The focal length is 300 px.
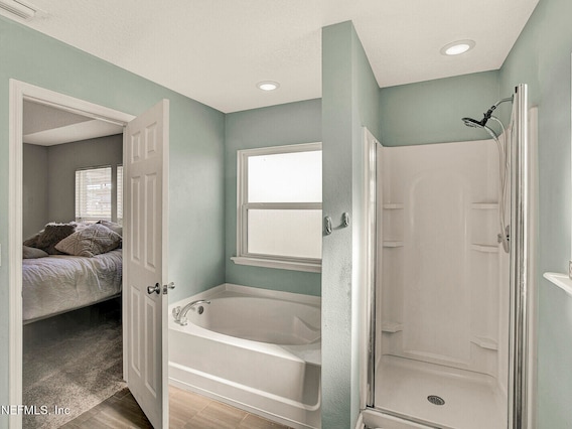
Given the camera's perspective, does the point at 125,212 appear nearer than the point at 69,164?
Yes

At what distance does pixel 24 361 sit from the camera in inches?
108

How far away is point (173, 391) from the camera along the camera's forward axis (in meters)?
2.33

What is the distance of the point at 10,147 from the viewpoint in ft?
5.27

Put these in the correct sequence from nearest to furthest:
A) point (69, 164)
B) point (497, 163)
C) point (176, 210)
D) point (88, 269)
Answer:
point (497, 163), point (176, 210), point (88, 269), point (69, 164)

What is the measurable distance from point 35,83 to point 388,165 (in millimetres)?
2519

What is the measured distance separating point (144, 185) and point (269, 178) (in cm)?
149

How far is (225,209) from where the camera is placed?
346cm

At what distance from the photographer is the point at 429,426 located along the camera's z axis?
1.83m

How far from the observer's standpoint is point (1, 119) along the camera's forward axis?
1570 millimetres

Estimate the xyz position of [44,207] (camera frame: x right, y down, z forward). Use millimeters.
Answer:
(-3752, -102, 4684)

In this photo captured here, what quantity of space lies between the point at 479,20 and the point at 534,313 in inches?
62.6

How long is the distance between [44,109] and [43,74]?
2242mm

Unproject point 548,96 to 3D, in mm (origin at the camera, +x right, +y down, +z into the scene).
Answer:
(1191, -538, 1392)

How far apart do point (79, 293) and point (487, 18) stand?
13.7 feet

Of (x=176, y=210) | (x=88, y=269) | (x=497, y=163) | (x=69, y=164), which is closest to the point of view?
(x=497, y=163)

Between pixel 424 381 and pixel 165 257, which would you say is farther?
pixel 424 381

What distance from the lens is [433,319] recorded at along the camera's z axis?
8.31 ft

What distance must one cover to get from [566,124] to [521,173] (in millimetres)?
286

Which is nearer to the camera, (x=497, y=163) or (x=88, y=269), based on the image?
(x=497, y=163)

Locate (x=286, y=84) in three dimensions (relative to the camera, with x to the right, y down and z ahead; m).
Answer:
(0.00, -1.11, 2.58)

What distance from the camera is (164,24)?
5.63 feet

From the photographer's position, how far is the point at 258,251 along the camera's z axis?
335 centimetres
